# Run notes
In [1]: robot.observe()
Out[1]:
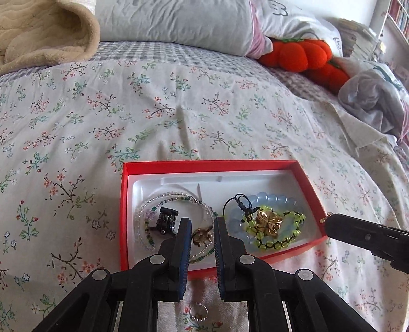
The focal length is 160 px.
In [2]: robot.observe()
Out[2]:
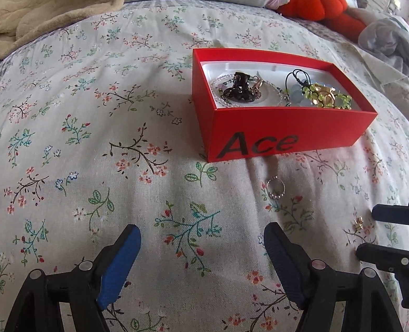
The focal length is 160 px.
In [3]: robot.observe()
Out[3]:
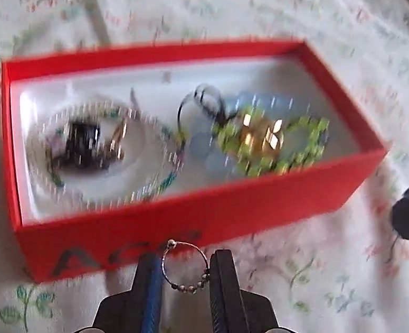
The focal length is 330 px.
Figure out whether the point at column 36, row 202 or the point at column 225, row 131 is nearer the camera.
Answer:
point at column 36, row 202
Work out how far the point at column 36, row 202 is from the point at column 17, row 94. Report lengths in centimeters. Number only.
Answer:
6.0
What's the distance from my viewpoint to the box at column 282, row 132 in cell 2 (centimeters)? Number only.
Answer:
14.0
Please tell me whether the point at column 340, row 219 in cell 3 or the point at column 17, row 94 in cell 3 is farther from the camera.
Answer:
point at column 340, row 219 in cell 3
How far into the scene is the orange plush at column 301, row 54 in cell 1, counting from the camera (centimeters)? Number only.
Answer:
55.8
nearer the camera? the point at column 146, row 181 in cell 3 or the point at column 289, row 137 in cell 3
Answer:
point at column 146, row 181 in cell 3
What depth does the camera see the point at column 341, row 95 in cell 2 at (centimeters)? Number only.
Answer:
15.4
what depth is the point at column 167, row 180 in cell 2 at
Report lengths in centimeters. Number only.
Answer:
14.4
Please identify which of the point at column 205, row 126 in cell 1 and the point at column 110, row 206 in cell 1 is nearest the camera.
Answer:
point at column 110, row 206 in cell 1
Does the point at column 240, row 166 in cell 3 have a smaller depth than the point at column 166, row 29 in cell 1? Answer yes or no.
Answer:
yes
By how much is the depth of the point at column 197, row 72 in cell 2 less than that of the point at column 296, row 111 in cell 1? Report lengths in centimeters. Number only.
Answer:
25.4
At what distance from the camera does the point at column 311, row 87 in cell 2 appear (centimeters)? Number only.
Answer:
14.0
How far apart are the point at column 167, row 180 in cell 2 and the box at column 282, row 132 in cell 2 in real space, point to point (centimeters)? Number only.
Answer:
9.6
